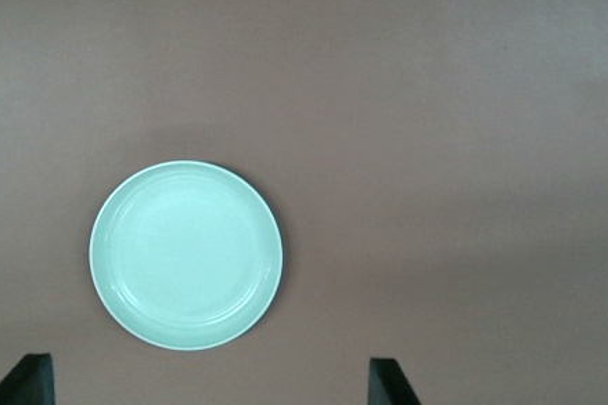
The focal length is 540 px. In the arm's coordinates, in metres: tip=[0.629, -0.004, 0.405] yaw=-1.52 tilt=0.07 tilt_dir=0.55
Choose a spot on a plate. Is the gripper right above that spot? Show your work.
Plate: at (184, 252)
Spot straight below the gripper: (251, 212)
Offset right in the picture ≈ -0.071 m
Offset up in the picture ≈ -0.043 m
Picture right, in the arm's axes = (cos(yaw), sin(yaw)) = (cos(-1.52), sin(-1.52)) = (0.051, -0.999)
Picture up, in the arm's axes = (-sin(yaw), cos(yaw)) = (0.999, 0.051)
Move = offset right · picture right + offset up · picture up = -0.071 · (0.051, -0.999) + (-0.043) · (0.999, 0.051) = (-0.047, 0.069) m
Target = tip + move = (0.629, -0.004) + (-0.047, 0.069) = (0.582, 0.065) m
Length of the move = √((-0.047)² + 0.069²) = 0.083 m
Lined up (within 0.02 m)? 0.083 ≥ 0.02, so no
